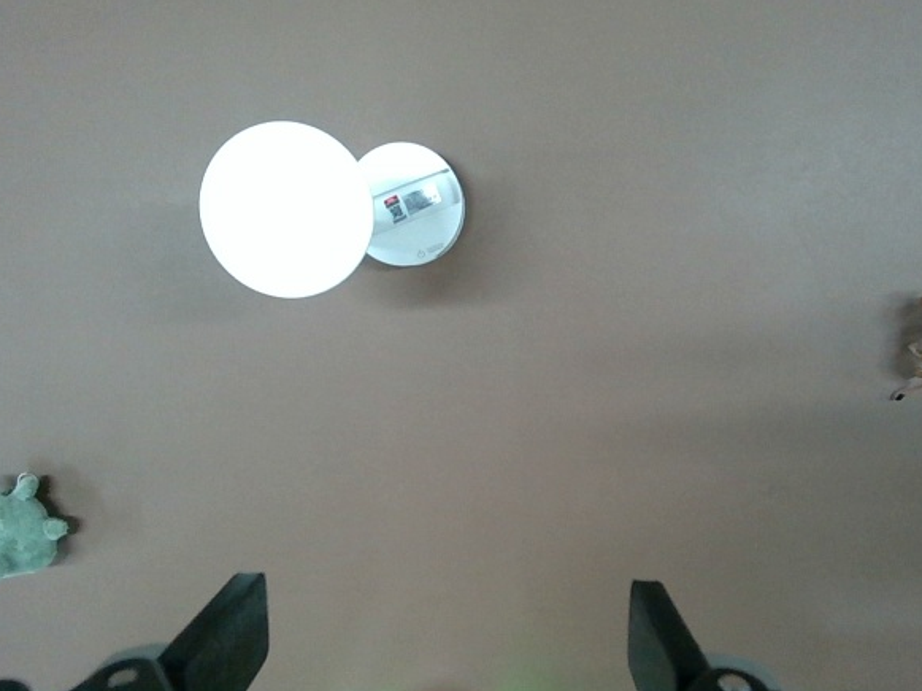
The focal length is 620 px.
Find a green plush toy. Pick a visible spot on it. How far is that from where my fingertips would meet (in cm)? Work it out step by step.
Where the fingertips would meet: pixel (448, 614), depth ≈ 16.4 cm
Green plush toy: pixel (18, 534), depth ≈ 67.5 cm
Ahead = object depth − fingertip depth = 67.5 − 16.4 = 51.1 cm
Right of the fingertips ≈ -50.9 cm
Down from the fingertips ≈ 10.7 cm
Straight-line distance = √(ahead² + right² + down²) = √(51.1² + (-50.9)² + 10.7²) = 72.9 cm
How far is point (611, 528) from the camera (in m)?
0.694
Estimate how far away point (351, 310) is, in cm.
65.6
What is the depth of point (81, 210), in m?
0.644
